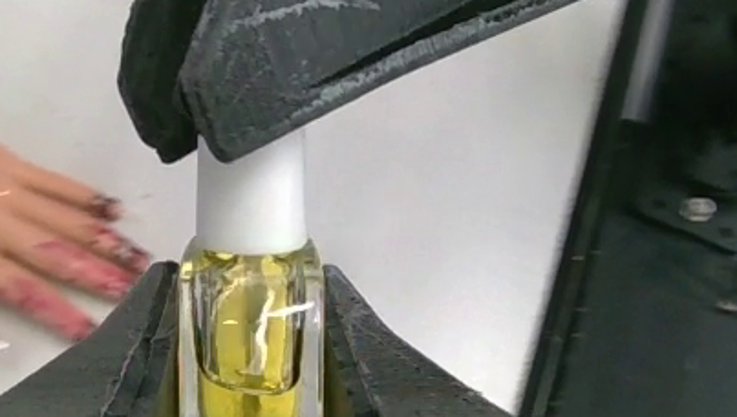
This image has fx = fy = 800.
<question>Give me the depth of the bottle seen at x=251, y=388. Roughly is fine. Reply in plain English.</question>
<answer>Looks like 111 millimetres.</answer>
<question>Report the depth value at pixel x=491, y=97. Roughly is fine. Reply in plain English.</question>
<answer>Roughly 481 millimetres from the viewpoint.</answer>
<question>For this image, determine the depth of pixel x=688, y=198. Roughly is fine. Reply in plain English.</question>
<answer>483 millimetres.</answer>
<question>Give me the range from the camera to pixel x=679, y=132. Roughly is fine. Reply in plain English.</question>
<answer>I'd estimate 497 millimetres.</answer>
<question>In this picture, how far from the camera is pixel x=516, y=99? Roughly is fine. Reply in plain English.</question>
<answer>Roughly 485 millimetres.</answer>
